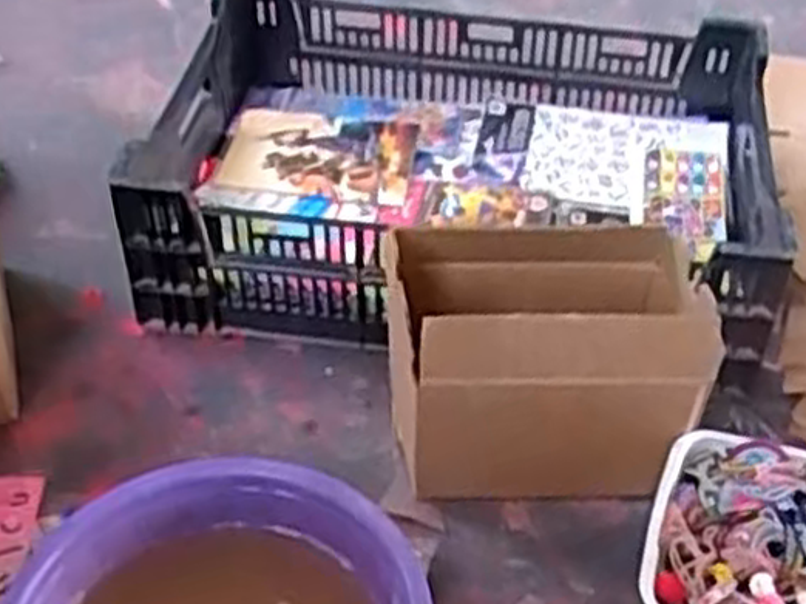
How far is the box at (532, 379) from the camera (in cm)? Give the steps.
Edge pixels: (387, 362), (722, 362)
Real span ≈ 27.7 cm
Apparent span = 722 − 387 = 335 px
Focal length ≈ 1130 px
Depth = focal length × real span / apparent span = 1130 × 27.7 / 335 = 93.4 cm
